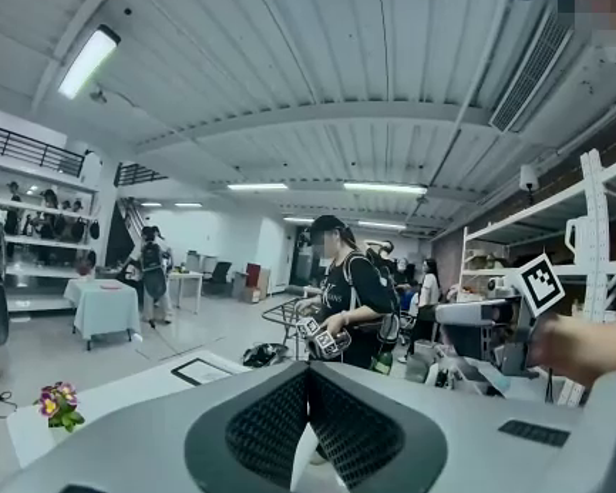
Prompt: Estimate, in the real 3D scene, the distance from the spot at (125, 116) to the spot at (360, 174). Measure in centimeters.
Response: 394

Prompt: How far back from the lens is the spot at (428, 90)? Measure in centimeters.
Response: 161

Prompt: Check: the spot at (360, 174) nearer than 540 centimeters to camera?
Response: yes

